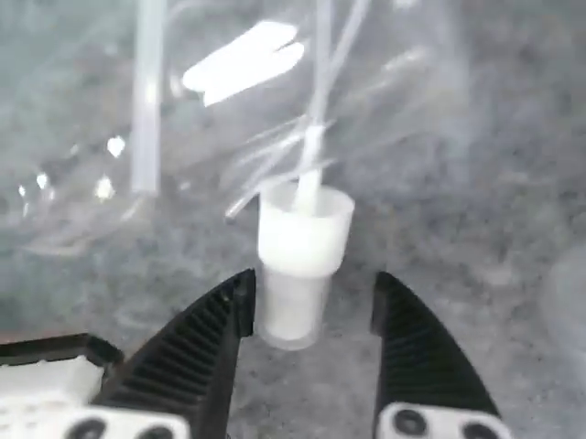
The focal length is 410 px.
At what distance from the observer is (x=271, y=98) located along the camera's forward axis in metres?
0.10

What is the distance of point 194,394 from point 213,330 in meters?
0.02

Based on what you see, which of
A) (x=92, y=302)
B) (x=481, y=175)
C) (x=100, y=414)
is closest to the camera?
(x=100, y=414)

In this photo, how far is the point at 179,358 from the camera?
3.65 inches

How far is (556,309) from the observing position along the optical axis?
12.6 cm

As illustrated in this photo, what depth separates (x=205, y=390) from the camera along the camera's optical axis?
85mm

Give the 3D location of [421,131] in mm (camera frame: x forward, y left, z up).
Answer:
(103, -30, 22)

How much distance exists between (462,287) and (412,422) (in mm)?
58

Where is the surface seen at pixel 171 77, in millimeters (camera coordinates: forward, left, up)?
(101, 31, 35)

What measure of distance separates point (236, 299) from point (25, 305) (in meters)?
0.08

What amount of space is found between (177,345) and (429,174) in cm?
7.6

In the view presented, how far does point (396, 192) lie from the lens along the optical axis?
11.1 cm

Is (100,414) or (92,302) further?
(92,302)

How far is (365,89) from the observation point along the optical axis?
9.9 centimetres

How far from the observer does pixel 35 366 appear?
13.4 cm

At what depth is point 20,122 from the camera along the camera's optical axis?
10.7 cm

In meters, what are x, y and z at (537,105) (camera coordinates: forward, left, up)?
(0.098, -0.056, 0.027)

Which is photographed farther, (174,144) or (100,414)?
(174,144)

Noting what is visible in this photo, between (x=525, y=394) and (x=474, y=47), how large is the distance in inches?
4.65

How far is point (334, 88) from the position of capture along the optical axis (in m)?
0.10

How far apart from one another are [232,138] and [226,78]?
1.5 cm

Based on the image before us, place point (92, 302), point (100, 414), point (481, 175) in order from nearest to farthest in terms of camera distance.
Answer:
point (100, 414) < point (481, 175) < point (92, 302)

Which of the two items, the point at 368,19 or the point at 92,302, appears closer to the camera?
the point at 368,19
